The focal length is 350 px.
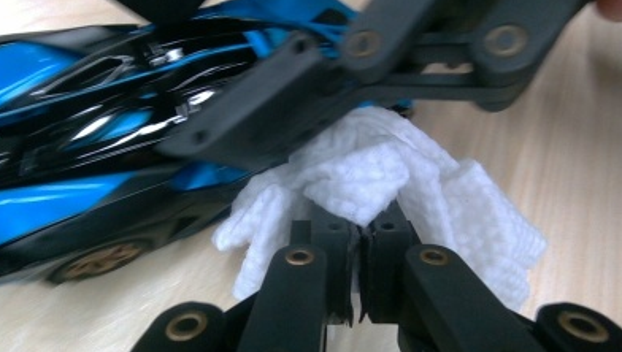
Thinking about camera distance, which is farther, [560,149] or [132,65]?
[560,149]

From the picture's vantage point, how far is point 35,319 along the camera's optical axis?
0.089 m

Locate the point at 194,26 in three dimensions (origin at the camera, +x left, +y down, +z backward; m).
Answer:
(0.035, -0.045, -0.103)

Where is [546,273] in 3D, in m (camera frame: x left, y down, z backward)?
(-0.088, 0.036, -0.126)

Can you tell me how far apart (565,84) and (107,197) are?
8.29 inches

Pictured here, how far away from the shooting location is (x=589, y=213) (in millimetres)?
143

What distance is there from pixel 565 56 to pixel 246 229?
201 millimetres

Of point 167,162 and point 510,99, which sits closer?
point 510,99

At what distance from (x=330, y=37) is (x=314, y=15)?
0.037 ft

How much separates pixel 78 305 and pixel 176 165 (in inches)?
1.87

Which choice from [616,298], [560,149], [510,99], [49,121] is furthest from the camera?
[560,149]

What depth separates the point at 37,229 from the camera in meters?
0.074

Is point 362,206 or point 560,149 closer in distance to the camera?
point 362,206

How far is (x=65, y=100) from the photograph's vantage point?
0.281 feet

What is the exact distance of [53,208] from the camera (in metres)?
0.077

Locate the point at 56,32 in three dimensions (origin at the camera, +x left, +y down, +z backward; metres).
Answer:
(0.070, -0.039, -0.095)

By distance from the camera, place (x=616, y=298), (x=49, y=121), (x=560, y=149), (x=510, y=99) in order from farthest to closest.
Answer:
(x=560, y=149) → (x=616, y=298) → (x=49, y=121) → (x=510, y=99)

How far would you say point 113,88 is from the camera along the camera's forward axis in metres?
0.087

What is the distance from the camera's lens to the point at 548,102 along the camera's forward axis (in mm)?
168

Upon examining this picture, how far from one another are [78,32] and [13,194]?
0.048 metres

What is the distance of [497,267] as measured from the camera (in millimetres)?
79

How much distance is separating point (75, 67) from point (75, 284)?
2.30 inches

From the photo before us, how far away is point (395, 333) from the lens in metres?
0.106
